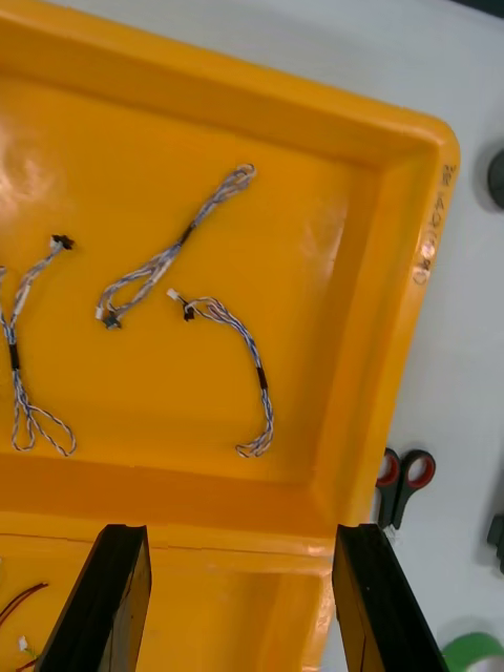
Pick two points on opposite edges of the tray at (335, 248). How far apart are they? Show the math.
Actual size ≈ 30.4 cm
Edge pixels: (192, 544), (231, 59)
Size in pixels = sqrt((231 - 192)^2 + (544 - 59)^2) = 487 px
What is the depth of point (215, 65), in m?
0.232
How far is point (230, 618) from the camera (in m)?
0.371
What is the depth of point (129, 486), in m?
0.310
